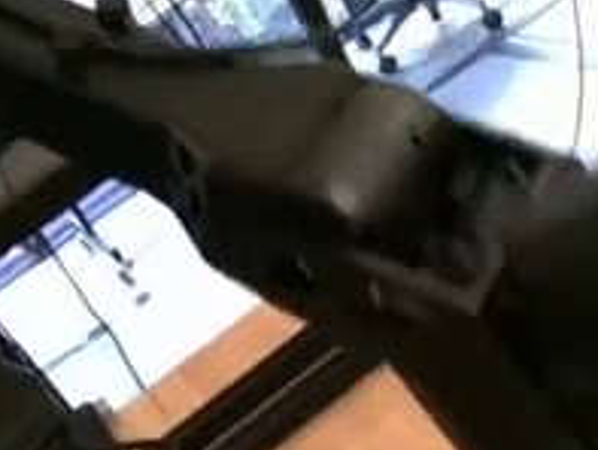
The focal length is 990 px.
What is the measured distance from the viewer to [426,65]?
3435 mm

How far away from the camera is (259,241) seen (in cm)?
29.9

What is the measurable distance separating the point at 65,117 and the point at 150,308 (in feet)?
8.569

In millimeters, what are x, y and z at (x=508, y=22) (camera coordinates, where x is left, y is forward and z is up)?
(-703, 3376, 664)

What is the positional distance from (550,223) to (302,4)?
96.40 inches

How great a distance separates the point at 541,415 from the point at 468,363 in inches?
1.12

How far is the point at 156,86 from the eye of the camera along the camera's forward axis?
0.327 m

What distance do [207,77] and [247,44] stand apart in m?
0.020

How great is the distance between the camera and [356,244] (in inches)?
11.18

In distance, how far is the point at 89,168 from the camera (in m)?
0.342

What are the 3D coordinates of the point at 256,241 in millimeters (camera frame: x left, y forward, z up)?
(13, 300, -6)

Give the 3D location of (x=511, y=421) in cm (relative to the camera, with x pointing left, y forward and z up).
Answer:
(-6.4, 29.1, -5.9)

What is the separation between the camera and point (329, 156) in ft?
0.971

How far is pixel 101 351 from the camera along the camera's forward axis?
282.6 centimetres

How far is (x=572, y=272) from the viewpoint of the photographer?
26.4cm

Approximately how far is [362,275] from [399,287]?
1.1 centimetres

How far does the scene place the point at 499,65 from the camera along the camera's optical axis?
124.18 inches
